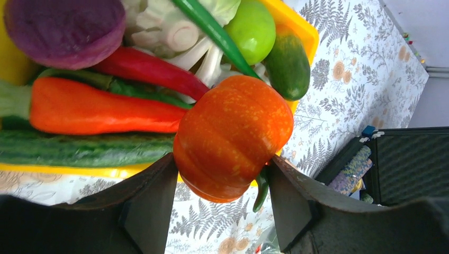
From end to end, how long is the orange pumpkin at 236,127 in mm? No need to be exact. Tell me briefly.
=> About 75 millimetres.
Camera distance of the green apple at 250,28 in mm? No need to be exact. Answer in a sentence.
=> The green apple at 250,28 sits about 249 millimetres away.
Before I do anything, I need to know how wide the orange pumpkin at 236,127 is. I need it in mm. No need to be exact. Tell me briefly.
=> Approximately 50 millimetres.
